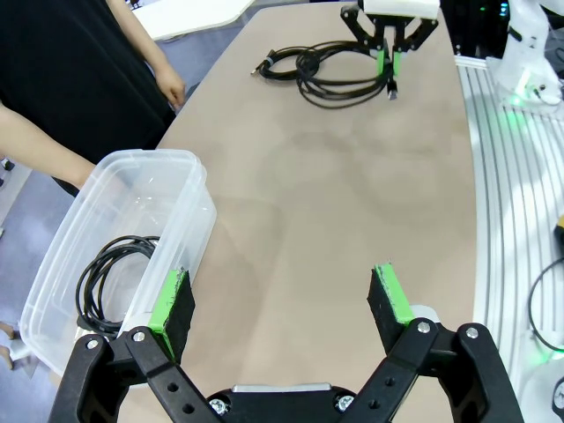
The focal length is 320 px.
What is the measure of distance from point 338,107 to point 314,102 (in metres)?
0.051

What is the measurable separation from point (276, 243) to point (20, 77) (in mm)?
594

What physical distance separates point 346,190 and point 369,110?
185 millimetres

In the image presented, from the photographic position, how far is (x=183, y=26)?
1.052m

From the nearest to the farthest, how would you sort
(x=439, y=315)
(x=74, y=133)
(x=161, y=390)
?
(x=161, y=390), (x=439, y=315), (x=74, y=133)

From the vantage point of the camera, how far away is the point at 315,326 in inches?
14.60

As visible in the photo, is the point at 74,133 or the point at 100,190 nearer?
the point at 100,190

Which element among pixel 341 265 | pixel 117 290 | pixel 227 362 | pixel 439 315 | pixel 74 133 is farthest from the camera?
pixel 74 133

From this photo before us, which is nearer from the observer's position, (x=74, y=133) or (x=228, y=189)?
(x=228, y=189)

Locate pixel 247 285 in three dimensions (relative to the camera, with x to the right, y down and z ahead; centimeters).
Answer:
(-4.5, 9.3, 42.0)

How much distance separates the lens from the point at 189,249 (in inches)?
16.13

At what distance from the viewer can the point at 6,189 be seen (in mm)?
2474

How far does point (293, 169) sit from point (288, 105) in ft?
0.557

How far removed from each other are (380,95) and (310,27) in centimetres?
37.0

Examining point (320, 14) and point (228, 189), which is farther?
point (320, 14)

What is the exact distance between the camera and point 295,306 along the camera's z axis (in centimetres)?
39.0

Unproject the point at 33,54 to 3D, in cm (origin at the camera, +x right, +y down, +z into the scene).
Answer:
(-48.5, -31.7, 42.8)

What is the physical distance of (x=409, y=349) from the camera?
3.38 inches

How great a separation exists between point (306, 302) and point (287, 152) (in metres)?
0.259

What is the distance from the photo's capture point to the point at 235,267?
0.438 meters

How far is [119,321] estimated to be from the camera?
1.369 feet

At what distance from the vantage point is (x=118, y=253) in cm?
45.0

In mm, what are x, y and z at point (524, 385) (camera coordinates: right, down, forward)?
(393, 272, 353)
